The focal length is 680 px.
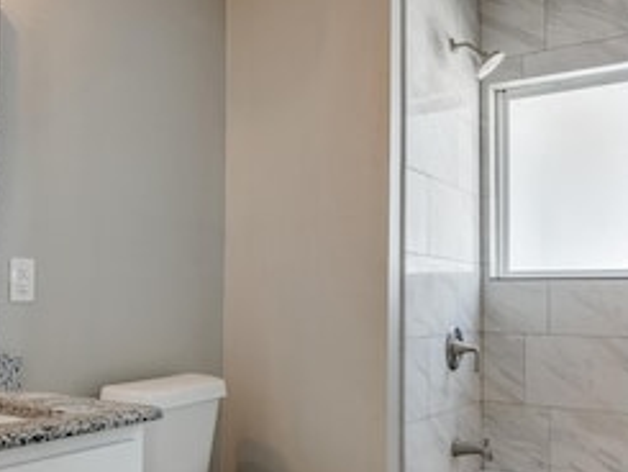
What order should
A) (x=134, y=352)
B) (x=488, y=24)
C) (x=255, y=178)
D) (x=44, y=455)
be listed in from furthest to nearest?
1. (x=488, y=24)
2. (x=255, y=178)
3. (x=134, y=352)
4. (x=44, y=455)

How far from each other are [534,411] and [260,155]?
1.54m

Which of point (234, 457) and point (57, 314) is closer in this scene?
point (57, 314)

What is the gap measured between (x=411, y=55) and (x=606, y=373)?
1.44 m

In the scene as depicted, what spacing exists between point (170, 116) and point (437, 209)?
1.04 meters

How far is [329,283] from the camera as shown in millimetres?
2361

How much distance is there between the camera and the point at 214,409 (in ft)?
6.94

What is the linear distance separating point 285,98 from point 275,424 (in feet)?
3.93

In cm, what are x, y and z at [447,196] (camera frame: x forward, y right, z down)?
(269, 51, -14)

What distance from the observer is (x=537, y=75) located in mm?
2945

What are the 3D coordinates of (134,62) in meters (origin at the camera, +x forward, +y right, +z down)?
(2.27, -0.61, -0.57)

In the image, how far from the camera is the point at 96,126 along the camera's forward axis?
2116 millimetres

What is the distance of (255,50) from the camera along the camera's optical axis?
2.64m

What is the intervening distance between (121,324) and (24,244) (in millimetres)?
422

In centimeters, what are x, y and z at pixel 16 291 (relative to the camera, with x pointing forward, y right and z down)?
(183, -84, 16)

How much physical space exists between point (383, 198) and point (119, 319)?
95 centimetres

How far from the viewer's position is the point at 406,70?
7.91 feet

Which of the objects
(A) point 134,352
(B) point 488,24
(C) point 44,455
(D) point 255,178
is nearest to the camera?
(C) point 44,455

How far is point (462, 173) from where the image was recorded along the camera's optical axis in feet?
9.34

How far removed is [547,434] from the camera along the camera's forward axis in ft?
9.10

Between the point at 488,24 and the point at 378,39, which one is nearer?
the point at 378,39

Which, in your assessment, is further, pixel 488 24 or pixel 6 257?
pixel 488 24

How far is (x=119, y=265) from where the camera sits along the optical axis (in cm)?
216
